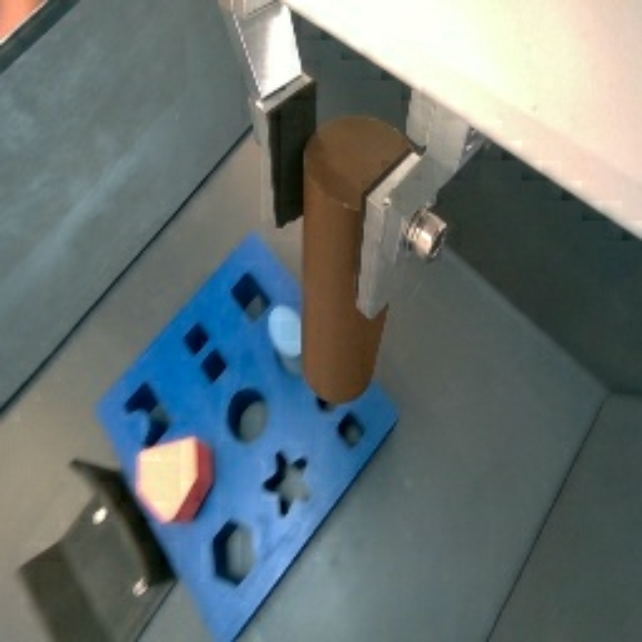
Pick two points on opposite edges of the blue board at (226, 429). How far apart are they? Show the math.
True size ≈ 23.1 cm
Opposite edges: (143, 355), (323, 516)
Size in the image = √((323 − 143)² + (516 − 355)²) = 241 px
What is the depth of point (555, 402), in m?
0.422
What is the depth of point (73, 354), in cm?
49.2
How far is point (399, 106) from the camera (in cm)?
43.3
